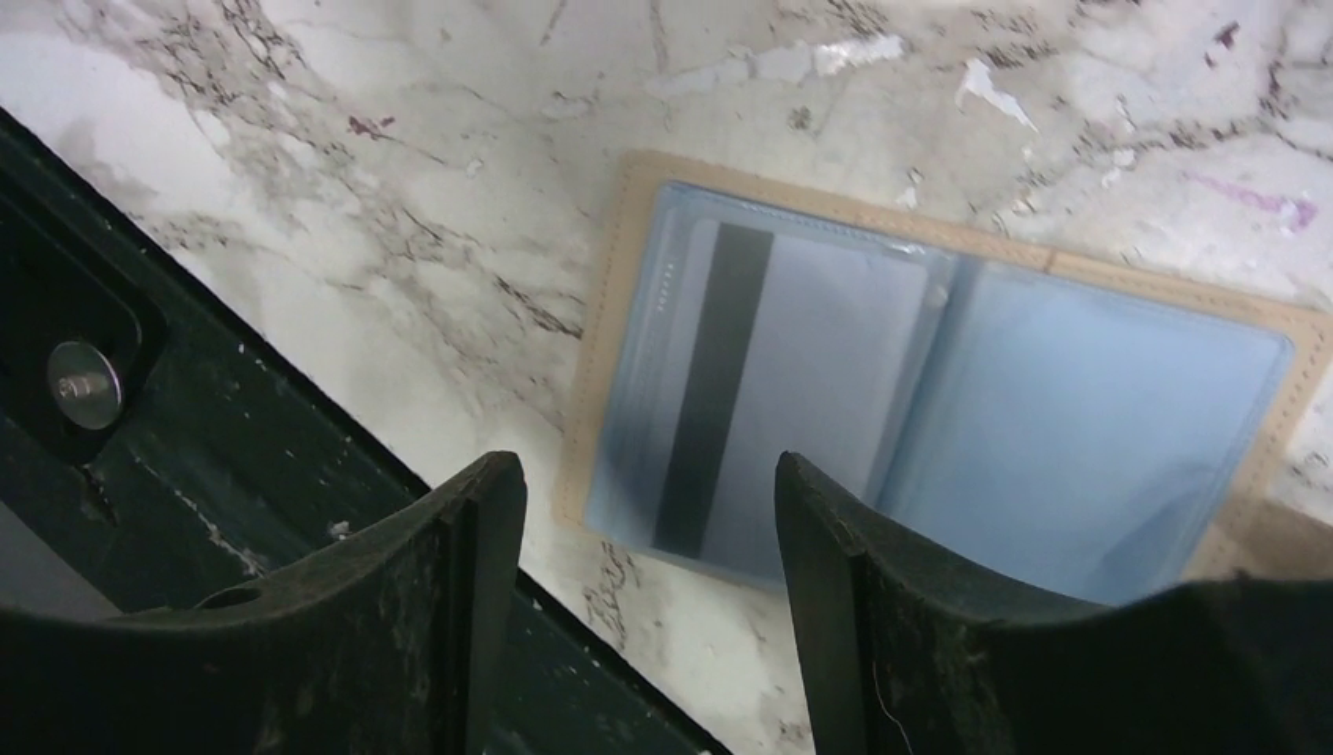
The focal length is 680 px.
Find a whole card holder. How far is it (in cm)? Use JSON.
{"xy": [1047, 400], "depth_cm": 15.8}
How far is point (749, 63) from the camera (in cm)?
15.8
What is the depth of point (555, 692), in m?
0.21
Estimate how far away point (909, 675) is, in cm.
6.3
